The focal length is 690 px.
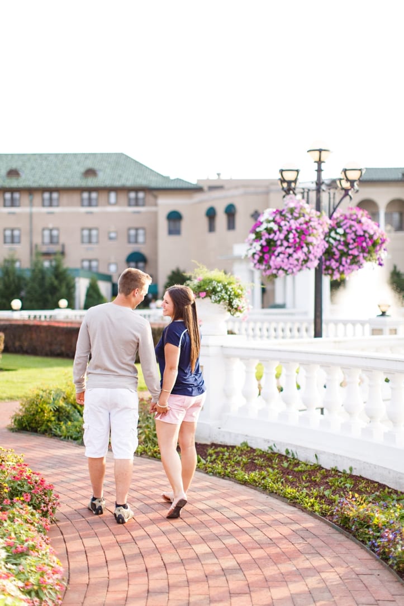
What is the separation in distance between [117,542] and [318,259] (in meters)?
9.34

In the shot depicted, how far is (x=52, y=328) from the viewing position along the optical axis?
22.1m

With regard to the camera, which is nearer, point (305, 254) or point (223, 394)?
point (223, 394)

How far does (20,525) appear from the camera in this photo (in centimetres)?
443

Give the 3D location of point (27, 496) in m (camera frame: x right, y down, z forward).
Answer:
(-1.29, 1.43, 5.09)

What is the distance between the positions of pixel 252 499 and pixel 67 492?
5.65 feet

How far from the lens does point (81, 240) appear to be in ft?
209

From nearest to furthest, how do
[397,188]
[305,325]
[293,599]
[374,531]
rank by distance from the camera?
[293,599] < [374,531] < [305,325] < [397,188]

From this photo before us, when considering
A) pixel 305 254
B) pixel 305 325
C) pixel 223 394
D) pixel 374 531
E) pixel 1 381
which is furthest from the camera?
pixel 305 325

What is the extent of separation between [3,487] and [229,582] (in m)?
1.94

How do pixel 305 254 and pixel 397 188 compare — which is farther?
pixel 397 188

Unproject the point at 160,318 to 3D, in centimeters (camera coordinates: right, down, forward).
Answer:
(-172, 65, 2850)

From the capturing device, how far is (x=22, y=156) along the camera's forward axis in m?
66.0

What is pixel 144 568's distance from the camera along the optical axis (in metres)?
4.56

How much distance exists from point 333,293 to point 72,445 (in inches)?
1589

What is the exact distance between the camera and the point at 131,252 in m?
62.9

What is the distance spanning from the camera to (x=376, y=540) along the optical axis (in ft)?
16.4

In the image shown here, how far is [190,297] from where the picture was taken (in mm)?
5809

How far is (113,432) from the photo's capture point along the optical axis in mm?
5543

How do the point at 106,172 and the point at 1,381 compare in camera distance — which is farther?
the point at 106,172

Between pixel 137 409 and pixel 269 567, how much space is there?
163 cm

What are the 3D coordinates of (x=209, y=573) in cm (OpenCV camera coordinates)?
(5, 177, 449)

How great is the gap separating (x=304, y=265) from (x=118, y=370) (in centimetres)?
767
